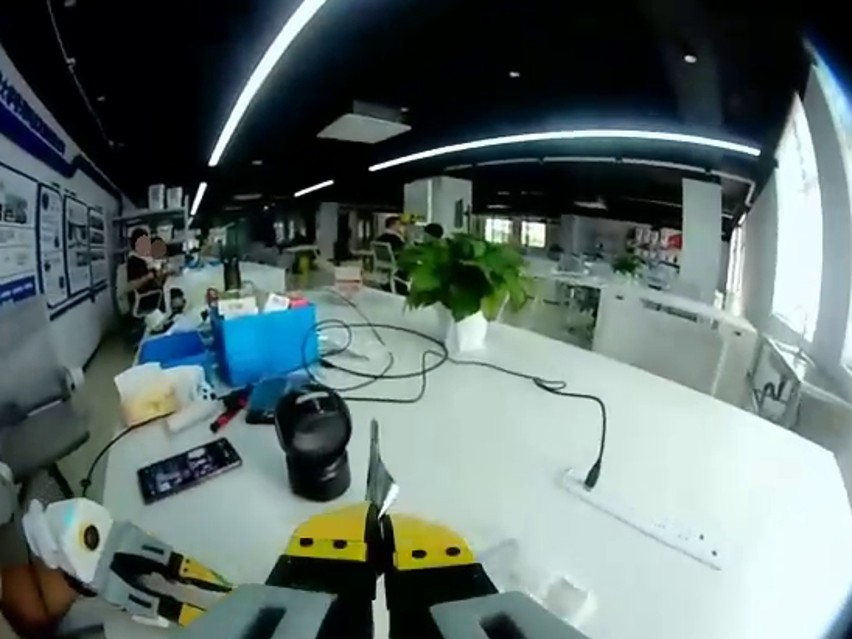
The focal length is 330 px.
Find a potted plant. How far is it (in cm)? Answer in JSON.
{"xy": [465, 275], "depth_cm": 75.4}
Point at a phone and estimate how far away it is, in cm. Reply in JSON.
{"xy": [179, 471], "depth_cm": 37.2}
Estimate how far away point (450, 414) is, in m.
0.57
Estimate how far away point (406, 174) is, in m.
5.53
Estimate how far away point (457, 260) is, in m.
0.75
